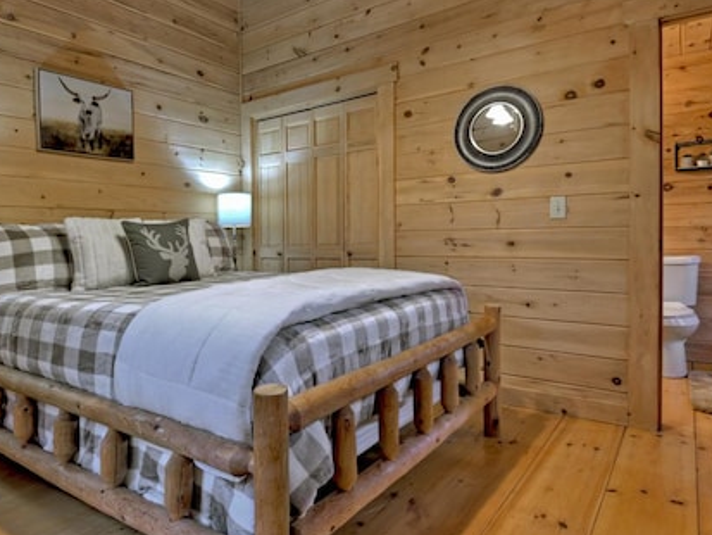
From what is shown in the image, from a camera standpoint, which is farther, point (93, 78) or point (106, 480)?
point (93, 78)

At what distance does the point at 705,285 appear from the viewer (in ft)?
12.4

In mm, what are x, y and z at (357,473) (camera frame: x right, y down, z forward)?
(-4, 622, 1507)

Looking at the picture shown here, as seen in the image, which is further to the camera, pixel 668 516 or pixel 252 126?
pixel 252 126

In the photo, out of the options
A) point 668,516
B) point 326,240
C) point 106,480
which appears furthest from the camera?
point 326,240

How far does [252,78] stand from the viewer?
12.6 ft

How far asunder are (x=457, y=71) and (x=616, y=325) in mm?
1652

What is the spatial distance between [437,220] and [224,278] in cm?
134

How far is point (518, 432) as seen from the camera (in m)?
2.53

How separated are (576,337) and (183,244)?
7.15 feet

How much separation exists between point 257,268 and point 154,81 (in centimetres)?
162

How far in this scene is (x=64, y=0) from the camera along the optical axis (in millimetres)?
2708

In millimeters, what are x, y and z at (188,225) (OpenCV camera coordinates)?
(-1032, -261, 2861)

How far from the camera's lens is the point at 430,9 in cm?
303

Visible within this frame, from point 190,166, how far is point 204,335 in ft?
8.53

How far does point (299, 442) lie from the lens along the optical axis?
4.05 feet

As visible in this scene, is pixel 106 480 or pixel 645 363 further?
pixel 645 363

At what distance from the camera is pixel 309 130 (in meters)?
3.62

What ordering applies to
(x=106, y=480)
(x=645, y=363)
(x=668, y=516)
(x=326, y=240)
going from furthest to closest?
(x=326, y=240) → (x=645, y=363) → (x=668, y=516) → (x=106, y=480)

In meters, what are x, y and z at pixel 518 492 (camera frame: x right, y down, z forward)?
(0.59, 0.84, 1.93)

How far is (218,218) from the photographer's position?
3.68 m

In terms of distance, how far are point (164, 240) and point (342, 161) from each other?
1448 mm

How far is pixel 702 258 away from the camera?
381cm
